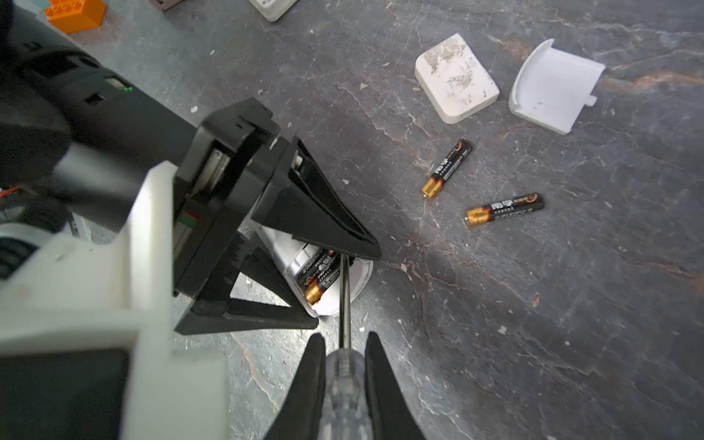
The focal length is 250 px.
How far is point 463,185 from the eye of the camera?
0.17m

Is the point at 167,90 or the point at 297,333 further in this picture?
the point at 167,90

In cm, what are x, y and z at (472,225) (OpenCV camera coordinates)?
(7.9, 0.9, 15.5)

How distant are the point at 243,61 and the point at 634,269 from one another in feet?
1.06

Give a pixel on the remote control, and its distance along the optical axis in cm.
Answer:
(358, 281), 15.9 cm

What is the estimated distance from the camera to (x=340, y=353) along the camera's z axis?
8.5 cm

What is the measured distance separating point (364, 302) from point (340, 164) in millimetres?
96

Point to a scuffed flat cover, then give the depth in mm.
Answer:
(457, 78), 171 mm

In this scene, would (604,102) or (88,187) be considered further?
(604,102)

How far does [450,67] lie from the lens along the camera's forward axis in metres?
0.17

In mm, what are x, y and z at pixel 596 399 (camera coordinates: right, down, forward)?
(132, 94, 130)

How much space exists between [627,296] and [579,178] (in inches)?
2.59

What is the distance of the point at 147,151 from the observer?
97mm

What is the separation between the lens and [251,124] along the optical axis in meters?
0.10

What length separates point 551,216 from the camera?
15.1cm

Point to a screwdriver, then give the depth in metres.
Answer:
[345,380], 0.073 metres

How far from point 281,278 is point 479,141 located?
161 millimetres

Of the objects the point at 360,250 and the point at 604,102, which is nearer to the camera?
the point at 360,250

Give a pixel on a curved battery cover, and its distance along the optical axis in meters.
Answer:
(552, 85), 0.162 meters

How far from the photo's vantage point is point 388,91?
194 millimetres

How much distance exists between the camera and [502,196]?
0.16 metres
